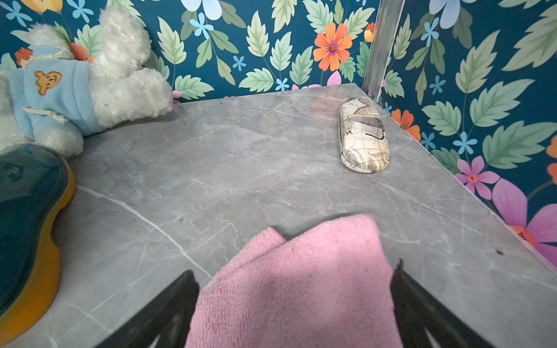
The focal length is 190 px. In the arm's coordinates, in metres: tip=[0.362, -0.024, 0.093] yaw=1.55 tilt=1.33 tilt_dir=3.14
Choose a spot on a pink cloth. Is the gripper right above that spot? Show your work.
Pink cloth: at (300, 293)
Going straight down, the gripper lands at: (290, 314)
Error right in the picture: about 0.007 m
Error up in the picture: about 0.012 m
Picture right, in the arm's axes = (cos(yaw), sin(yaw)) = (cos(1.55), sin(1.55)) = (0.021, 1.000)
Picture up, in the arm's axes = (-sin(yaw), cos(yaw)) = (-1.000, 0.021)
Move = error right * picture right + error up * picture up = 0.007 * (0.021, 1.000) + 0.012 * (-1.000, 0.021) = (-0.012, 0.007) m
New position = tip + move = (0.362, -0.024) + (-0.012, 0.007) = (0.350, -0.017) m
Length of the move = sqrt((-0.012)^2 + 0.007^2) = 0.014 m
Lined up (within 0.02 m)? 0.014 < 0.02, so yes
